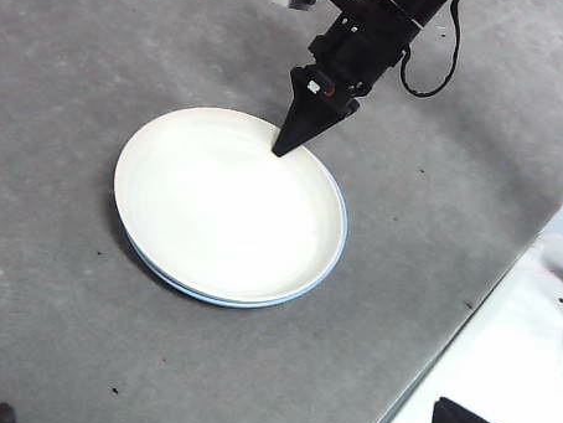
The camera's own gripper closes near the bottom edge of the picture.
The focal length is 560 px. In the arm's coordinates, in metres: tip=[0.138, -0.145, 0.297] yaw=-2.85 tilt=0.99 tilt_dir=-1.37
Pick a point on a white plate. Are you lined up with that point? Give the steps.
White plate: pixel (223, 206)
Going straight down, the gripper lands: below the image
Gap right in the image ≈ 0.031 m
Gap up in the image ≈ 0.304 m
Image right, in the arm's axes = (cos(yaw), sin(yaw)) = (cos(-2.85), sin(-2.85)) = (-0.958, -0.287)
Image up, in the arm's axes = (-sin(yaw), cos(yaw)) = (0.287, -0.958)
Move = gap right · image right + gap up · image up = 0.031 · (-0.958, -0.287) + 0.304 · (0.287, -0.958) = (0.058, -0.300) m
New position = tip + move = (0.138, -0.145) + (0.058, -0.300) = (0.196, -0.445) m
Length of the move = √(0.058² + (-0.300)²) = 0.306 m
Lined up (within 0.02 m)? 0.306 ≥ 0.02, so no
